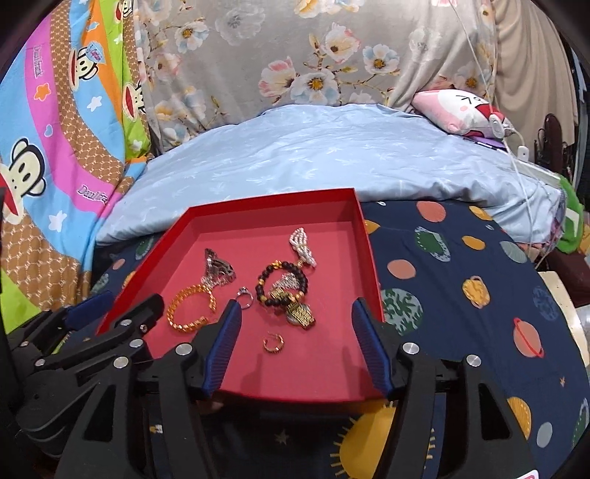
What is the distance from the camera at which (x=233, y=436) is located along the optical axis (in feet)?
0.38

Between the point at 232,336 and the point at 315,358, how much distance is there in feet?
0.30

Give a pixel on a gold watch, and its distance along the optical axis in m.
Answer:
(301, 313), 0.190 m

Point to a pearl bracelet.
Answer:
(302, 243)

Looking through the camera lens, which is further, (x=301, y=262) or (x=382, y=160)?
(x=382, y=160)

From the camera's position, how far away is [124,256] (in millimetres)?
341

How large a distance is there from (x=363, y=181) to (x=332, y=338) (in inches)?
9.53

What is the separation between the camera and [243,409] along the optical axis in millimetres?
133

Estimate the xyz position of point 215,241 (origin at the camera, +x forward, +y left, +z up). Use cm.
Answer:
(31.1, 11.4, 0.9)

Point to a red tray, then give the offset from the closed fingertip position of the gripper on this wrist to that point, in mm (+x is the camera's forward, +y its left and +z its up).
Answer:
(338,276), offset (99, -41, 8)

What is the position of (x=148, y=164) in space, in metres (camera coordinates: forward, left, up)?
(0.700, 0.568, 0.320)

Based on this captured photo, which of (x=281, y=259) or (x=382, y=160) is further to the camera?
(x=382, y=160)

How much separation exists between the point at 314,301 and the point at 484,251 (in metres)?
0.23

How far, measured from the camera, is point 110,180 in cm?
46.9

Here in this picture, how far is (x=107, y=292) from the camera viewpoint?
14.7cm

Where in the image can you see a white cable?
[511,156]

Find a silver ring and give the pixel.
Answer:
(244,295)

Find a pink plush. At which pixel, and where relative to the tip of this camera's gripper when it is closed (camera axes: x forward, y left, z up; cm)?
(457, 106), offset (43.8, -60.0, 56.5)

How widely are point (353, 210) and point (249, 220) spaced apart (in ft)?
0.46

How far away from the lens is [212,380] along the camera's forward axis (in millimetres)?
66

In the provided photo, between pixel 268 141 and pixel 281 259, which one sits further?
pixel 268 141

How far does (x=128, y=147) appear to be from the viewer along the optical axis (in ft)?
2.22

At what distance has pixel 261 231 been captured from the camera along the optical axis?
0.31m
